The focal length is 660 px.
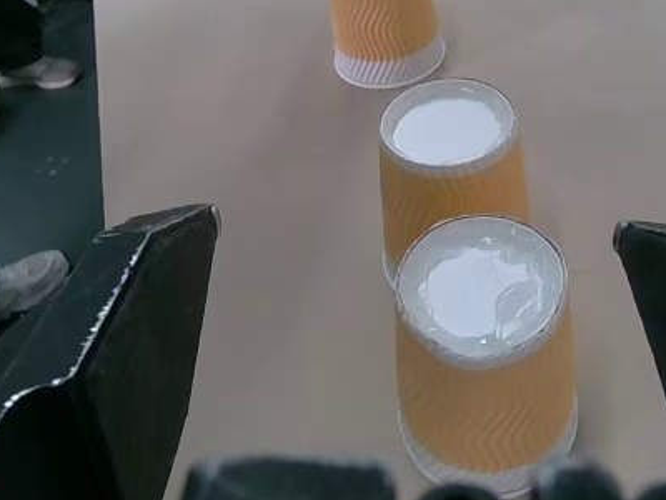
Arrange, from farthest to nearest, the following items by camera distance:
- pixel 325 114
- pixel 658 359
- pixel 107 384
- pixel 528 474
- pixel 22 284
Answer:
pixel 22 284, pixel 325 114, pixel 528 474, pixel 658 359, pixel 107 384

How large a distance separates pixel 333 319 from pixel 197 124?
6.80 inches

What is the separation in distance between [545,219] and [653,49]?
0.510 ft

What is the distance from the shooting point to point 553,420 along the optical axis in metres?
0.218

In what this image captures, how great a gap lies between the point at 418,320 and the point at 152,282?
0.131 m

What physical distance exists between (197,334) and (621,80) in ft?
1.148

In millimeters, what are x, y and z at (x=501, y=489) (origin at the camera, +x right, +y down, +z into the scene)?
(61, 86, 239)

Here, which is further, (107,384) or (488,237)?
(488,237)

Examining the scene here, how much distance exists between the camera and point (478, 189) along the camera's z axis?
240 mm

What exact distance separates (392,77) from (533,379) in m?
0.237

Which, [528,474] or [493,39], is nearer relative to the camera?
[528,474]

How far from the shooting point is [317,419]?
0.895 ft

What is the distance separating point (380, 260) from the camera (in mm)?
317

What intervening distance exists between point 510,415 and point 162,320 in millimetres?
157

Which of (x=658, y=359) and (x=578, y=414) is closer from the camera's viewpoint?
(x=658, y=359)

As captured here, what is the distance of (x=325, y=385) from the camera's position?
0.281m

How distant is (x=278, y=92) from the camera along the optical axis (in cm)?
41.2

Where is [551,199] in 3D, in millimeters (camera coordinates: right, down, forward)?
(110, -26, 322)

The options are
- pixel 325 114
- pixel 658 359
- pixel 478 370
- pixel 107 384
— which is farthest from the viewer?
pixel 325 114

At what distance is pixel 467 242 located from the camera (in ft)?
0.700

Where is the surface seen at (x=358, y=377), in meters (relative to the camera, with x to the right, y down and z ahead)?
(0.011, 0.053, 0.281)

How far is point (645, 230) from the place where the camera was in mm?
90

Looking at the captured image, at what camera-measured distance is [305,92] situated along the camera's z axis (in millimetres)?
407
